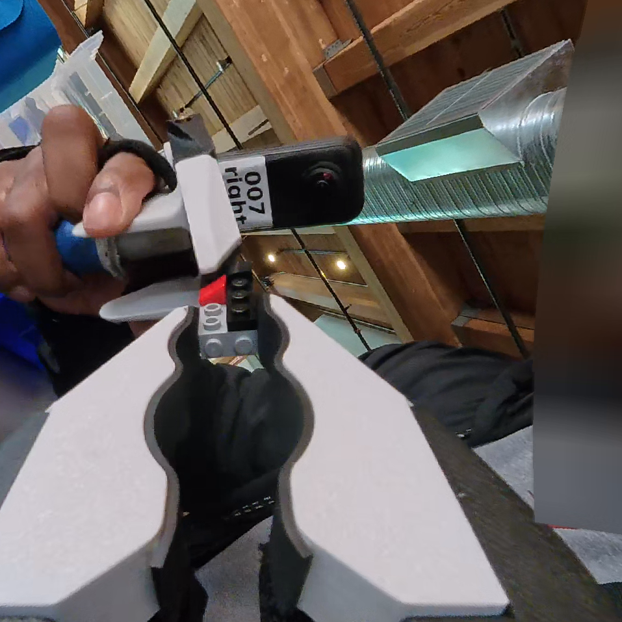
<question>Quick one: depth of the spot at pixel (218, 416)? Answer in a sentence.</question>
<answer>The picture puts the spot at pixel (218, 416) at a depth of 446 mm.</answer>
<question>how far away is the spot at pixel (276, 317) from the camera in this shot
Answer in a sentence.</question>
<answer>The range from the camera to the spot at pixel (276, 317) is 123 mm.</answer>
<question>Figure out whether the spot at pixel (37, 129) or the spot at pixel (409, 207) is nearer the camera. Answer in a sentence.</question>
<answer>The spot at pixel (409, 207) and the spot at pixel (37, 129) differ in depth, and the closer of them is the spot at pixel (37, 129).</answer>
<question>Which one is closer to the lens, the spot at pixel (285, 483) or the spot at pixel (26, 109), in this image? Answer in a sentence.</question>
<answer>Of the spot at pixel (285, 483) and the spot at pixel (26, 109), the one in front from the camera's view is the spot at pixel (285, 483).</answer>
